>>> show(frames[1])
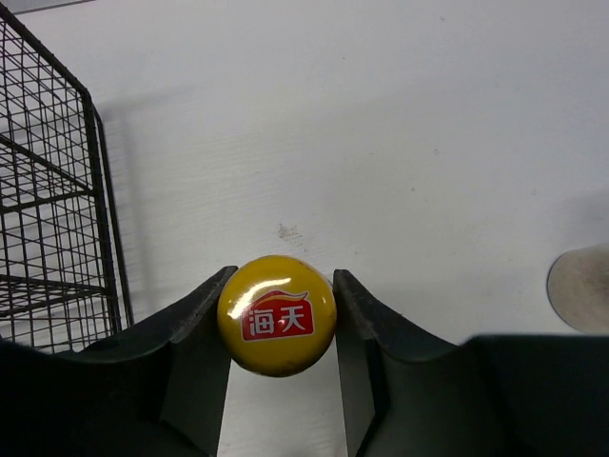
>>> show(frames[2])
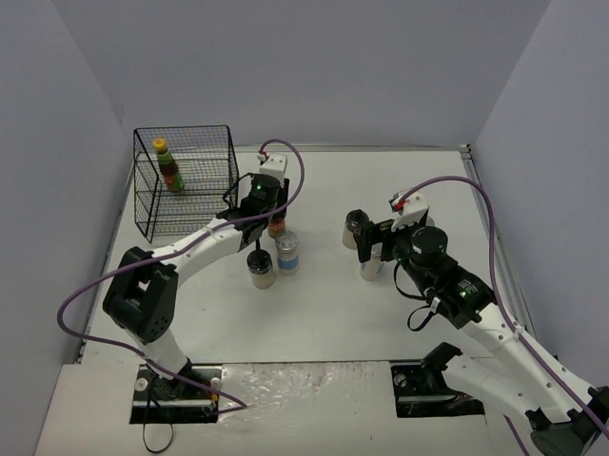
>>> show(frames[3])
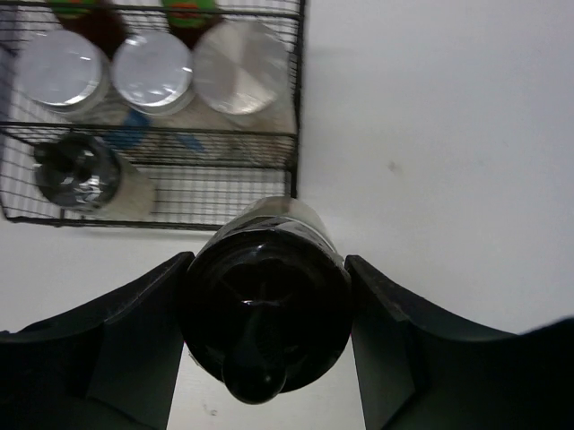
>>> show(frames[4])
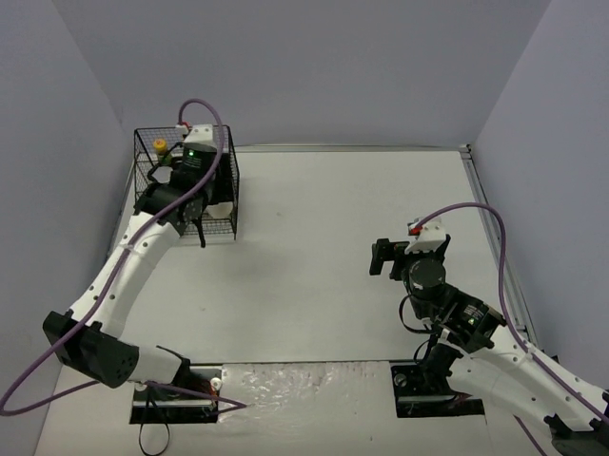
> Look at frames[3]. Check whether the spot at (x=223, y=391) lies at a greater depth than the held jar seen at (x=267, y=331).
yes
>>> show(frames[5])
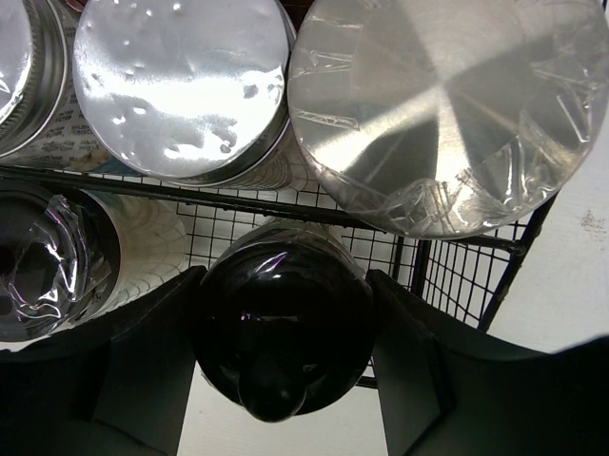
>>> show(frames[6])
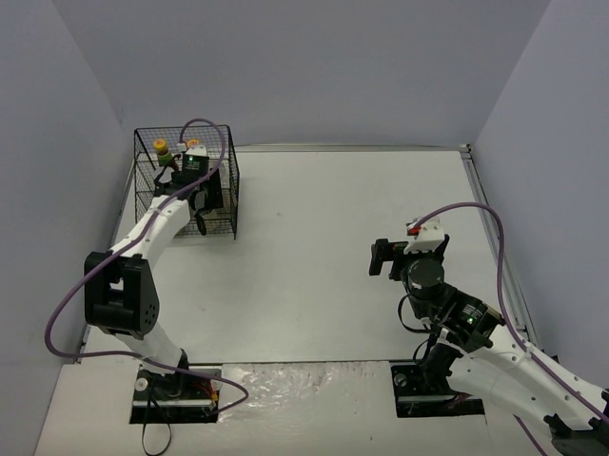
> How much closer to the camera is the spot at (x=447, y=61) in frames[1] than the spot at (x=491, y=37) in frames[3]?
0.120 m
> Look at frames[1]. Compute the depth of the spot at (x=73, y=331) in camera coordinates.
0.279 m
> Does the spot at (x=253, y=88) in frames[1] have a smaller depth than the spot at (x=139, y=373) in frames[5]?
no
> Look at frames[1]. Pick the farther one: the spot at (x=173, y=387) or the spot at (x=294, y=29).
the spot at (x=294, y=29)
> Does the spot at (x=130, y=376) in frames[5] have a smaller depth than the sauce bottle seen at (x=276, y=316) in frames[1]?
yes
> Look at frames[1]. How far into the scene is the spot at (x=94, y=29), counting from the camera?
0.340 m
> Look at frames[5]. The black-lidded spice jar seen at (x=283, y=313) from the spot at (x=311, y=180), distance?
0.174 m
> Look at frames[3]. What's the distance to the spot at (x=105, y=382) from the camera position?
0.075 m
